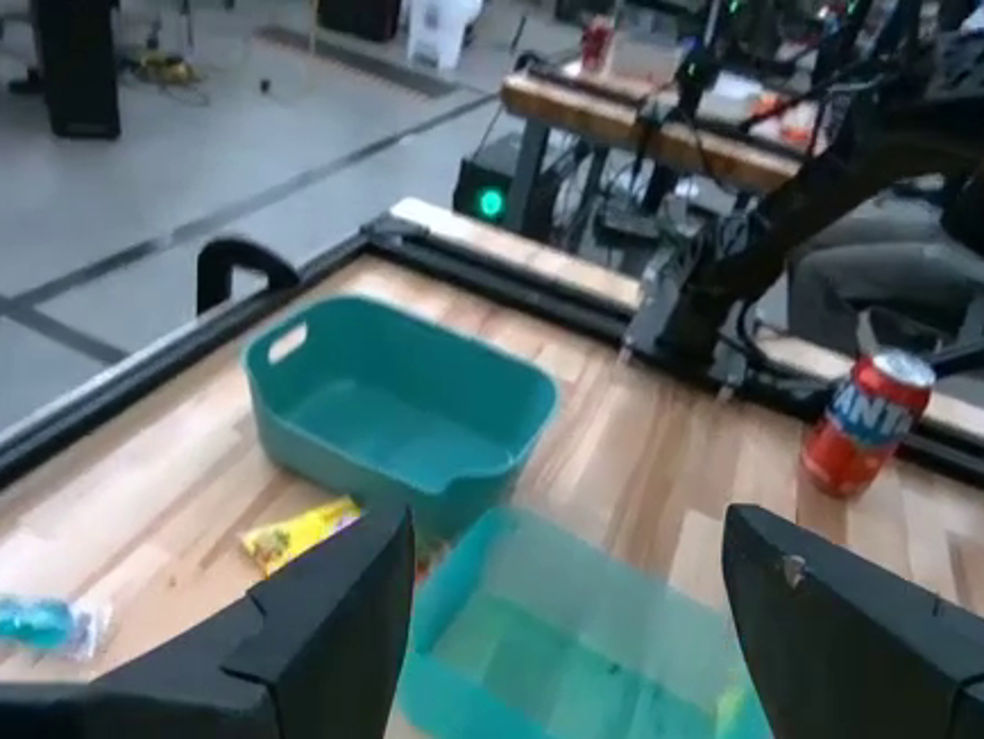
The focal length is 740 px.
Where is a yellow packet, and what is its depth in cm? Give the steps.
Pixel: (275, 542)
Opposite edges: (252, 558), (341, 499)
Span in the image = √((341 − 252)² + (558 − 499)²) = 107 px
Real span ≈ 7.2 cm
Depth = focal length × real span ÷ span in the image = 740 × 7.2 ÷ 107 = 49.8 cm
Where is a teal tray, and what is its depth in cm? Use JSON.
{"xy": [402, 411], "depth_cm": 60.3}
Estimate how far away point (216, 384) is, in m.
0.58
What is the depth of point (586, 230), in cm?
281.3
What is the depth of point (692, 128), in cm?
169.3
